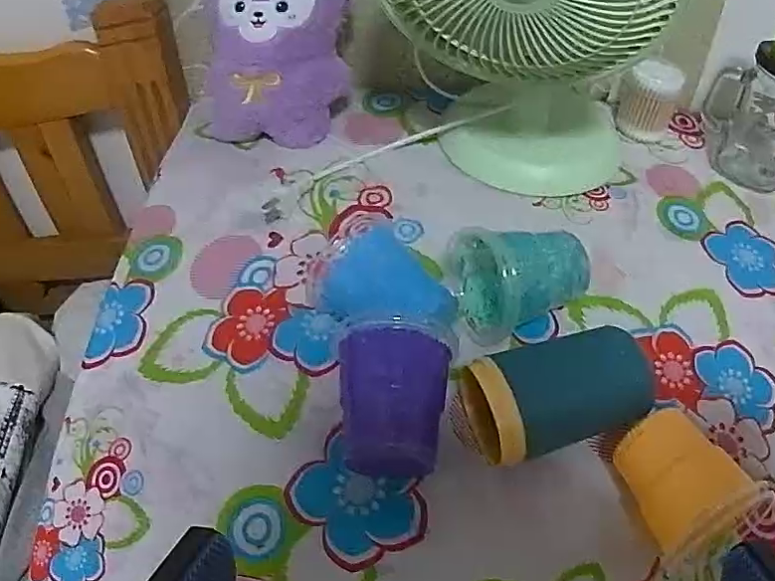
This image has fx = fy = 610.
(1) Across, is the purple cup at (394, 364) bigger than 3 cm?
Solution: Yes
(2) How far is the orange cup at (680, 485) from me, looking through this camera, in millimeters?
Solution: The orange cup at (680, 485) sits about 313 mm away.
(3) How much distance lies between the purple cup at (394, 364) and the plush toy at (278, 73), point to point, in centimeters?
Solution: approx 31.6 cm
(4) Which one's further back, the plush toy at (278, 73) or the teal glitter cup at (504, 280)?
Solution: Looks like the plush toy.
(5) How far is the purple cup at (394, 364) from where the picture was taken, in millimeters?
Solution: Depth: 333 mm.
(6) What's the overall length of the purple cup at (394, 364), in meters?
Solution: Around 0.086 m, longest side.
